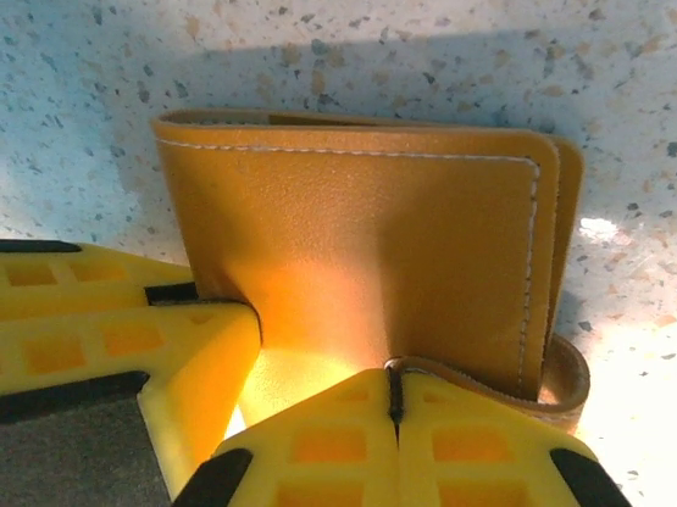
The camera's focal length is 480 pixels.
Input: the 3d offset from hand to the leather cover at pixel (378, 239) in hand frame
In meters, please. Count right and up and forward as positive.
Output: -0.004, 0.033, 0.004
